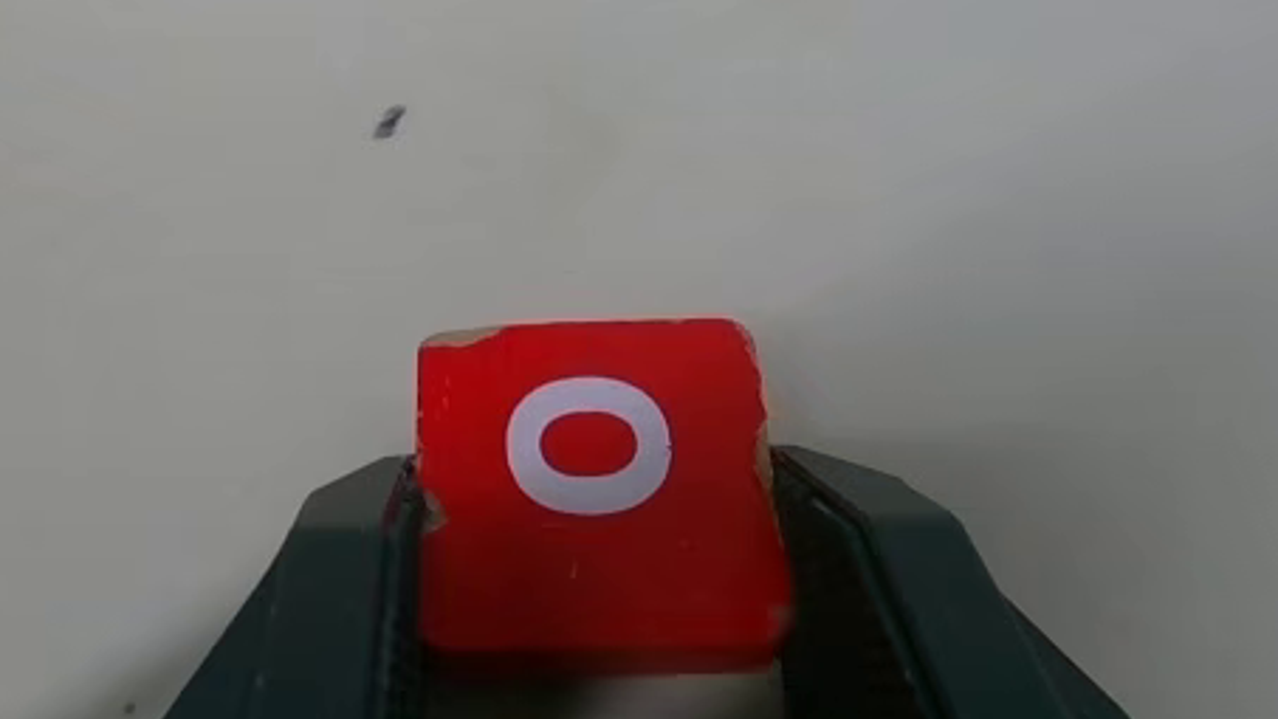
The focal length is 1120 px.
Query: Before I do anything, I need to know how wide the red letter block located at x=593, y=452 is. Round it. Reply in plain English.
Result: The breadth of the red letter block located at x=593, y=452 is about 3 centimeters.
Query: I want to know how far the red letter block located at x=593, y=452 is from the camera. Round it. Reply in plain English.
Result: In camera coordinates, the red letter block located at x=593, y=452 has a depth of 9 centimeters.
